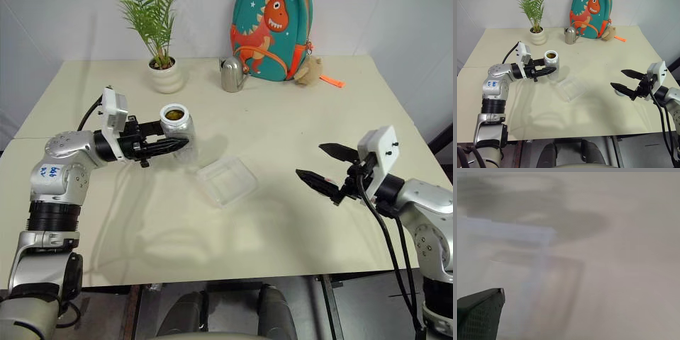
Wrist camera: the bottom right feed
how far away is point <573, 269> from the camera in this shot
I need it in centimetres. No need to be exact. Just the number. 31
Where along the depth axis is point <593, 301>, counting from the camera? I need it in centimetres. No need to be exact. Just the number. 27
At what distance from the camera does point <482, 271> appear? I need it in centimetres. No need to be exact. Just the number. 31
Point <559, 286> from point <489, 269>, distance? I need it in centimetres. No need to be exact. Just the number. 8
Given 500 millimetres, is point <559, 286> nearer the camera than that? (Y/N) Y
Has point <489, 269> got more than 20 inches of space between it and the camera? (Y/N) N
